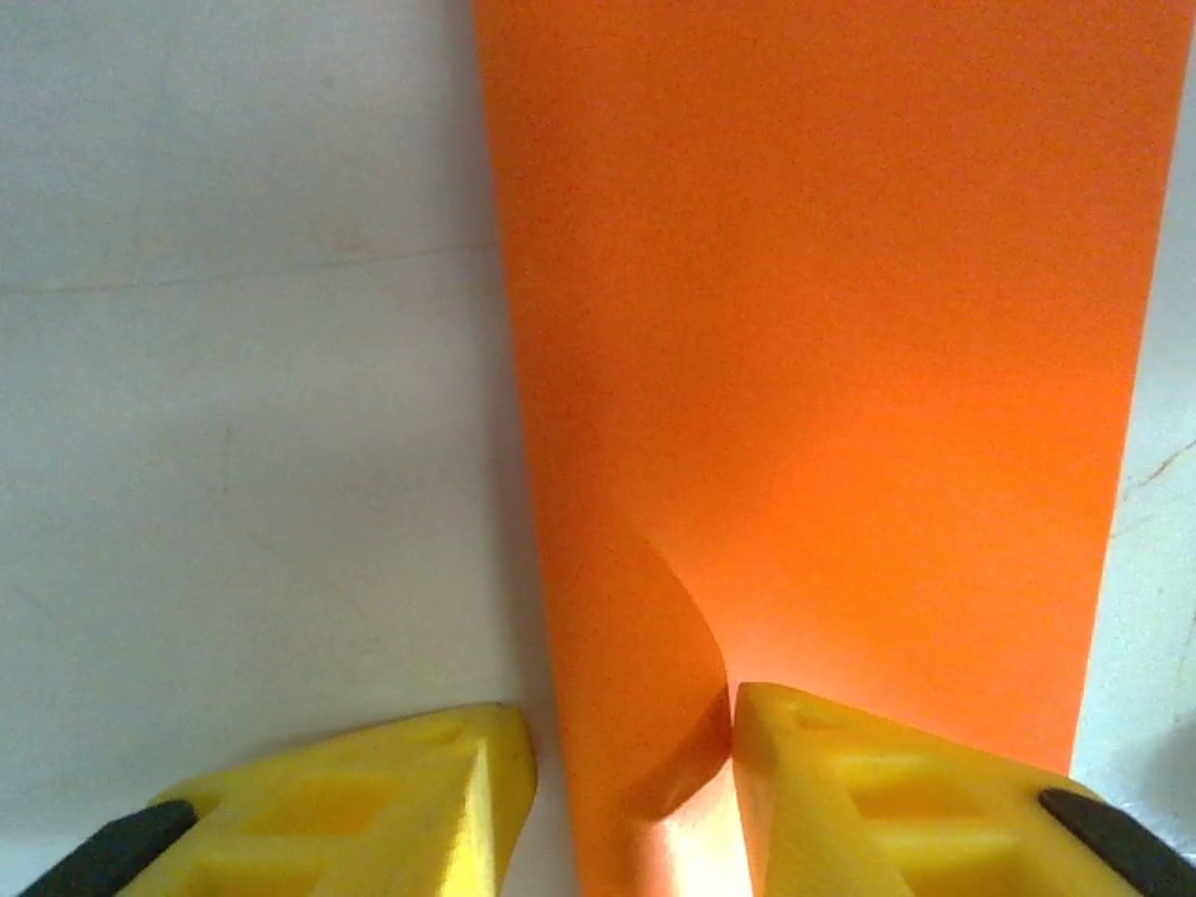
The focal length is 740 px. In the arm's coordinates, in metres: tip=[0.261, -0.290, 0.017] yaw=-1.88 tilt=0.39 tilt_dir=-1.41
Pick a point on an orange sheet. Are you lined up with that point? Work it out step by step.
Orange sheet: at (828, 247)
Spot straight below the gripper: (611, 720)
Error right in the picture: about 0.027 m
Error up in the picture: about 0.058 m
Picture right, in the arm's axes = (cos(yaw), sin(yaw)) = (cos(-1.88), sin(-1.88)) = (-0.304, -0.953)
Picture up, in the arm's axes = (-sin(yaw), cos(yaw)) = (0.953, -0.304)
Move = error right * picture right + error up * picture up = 0.027 * (-0.304, -0.953) + 0.058 * (0.953, -0.304) = (0.047, -0.043) m
New position = tip + move = (0.261, -0.290) + (0.047, -0.043) = (0.308, -0.333) m
Distance to move = sqrt(0.047^2 + (-0.043)^2) = 0.064 m
Lined up (within 0.02 m)? 0.064 >= 0.02, so no
